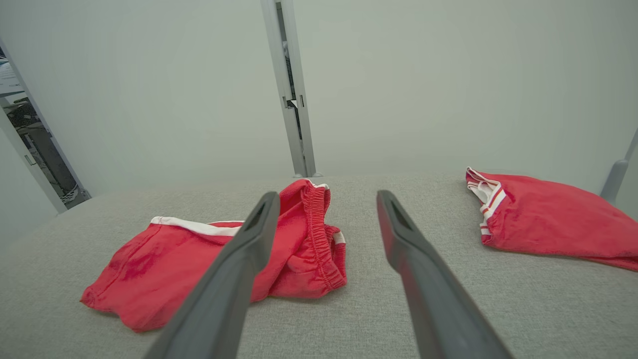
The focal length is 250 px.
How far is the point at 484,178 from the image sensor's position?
365 millimetres

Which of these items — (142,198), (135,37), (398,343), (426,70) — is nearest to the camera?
(398,343)

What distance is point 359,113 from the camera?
745 mm

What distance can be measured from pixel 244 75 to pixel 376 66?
38.8cm

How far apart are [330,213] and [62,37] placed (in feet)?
3.524

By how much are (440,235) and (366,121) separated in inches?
19.61

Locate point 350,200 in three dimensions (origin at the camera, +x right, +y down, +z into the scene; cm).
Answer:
(5.4, 3.9, 42.1)

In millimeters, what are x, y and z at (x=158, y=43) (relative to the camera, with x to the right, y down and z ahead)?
(-487, -411, 732)

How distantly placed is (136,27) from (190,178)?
1.676 feet

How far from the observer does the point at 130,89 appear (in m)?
0.811

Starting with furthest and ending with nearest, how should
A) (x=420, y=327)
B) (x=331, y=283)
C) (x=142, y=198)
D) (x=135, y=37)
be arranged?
(x=135, y=37) > (x=142, y=198) > (x=331, y=283) > (x=420, y=327)

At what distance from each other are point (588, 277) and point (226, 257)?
0.364 metres

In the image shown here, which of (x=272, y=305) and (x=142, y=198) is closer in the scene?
(x=272, y=305)

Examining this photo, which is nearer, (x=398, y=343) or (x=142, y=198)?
(x=398, y=343)

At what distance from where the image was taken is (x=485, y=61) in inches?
25.07

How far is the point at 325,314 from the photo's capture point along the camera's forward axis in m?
0.246

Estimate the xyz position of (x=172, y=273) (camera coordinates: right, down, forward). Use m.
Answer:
(-0.173, 0.113, 0.288)

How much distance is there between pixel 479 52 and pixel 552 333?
0.666 metres

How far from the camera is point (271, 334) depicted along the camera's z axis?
0.236 metres

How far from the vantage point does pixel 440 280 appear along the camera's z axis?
68mm

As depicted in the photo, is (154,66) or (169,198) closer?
(169,198)

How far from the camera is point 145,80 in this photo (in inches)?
31.11

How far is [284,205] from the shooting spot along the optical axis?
0.300 metres
